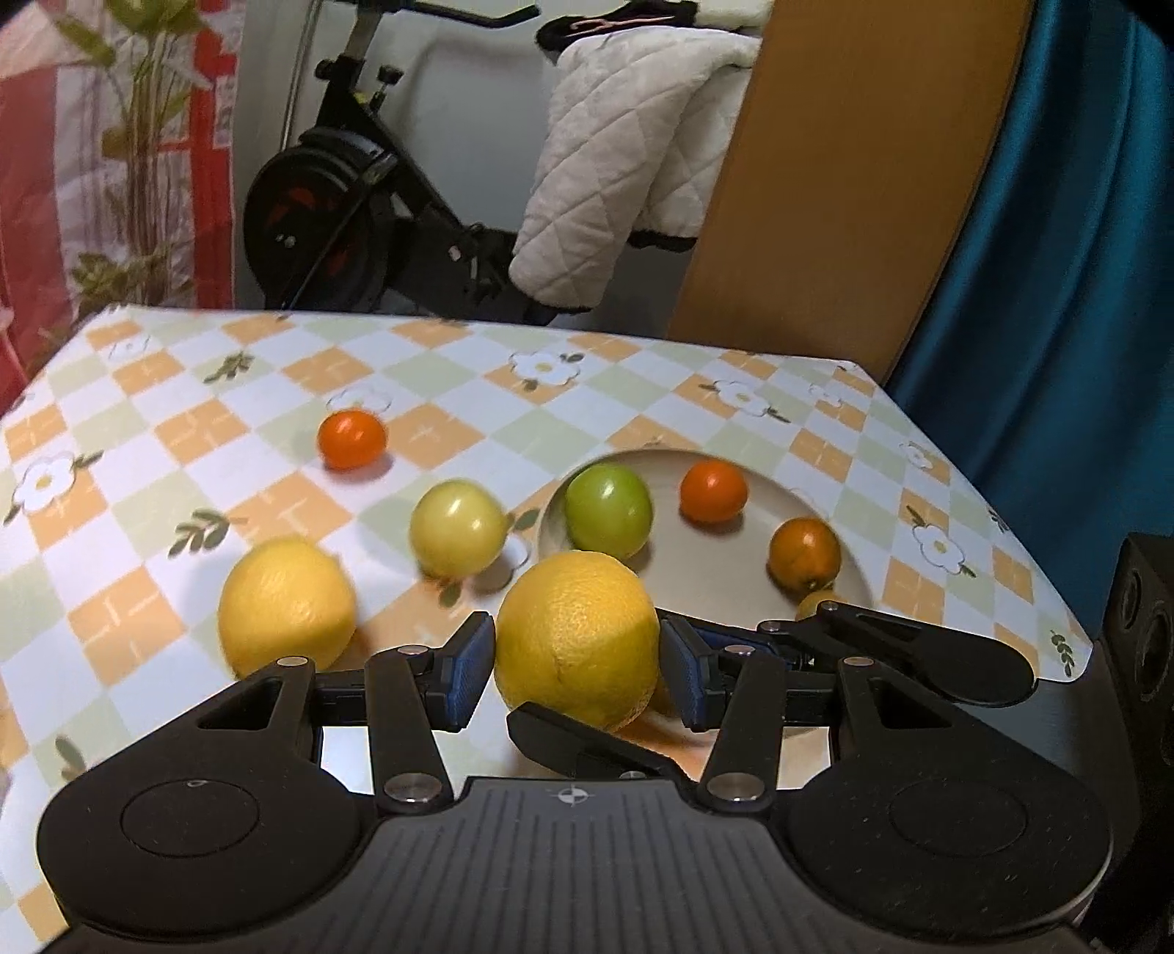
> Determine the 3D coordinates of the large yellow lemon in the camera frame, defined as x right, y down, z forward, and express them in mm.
(1, 38, 142)
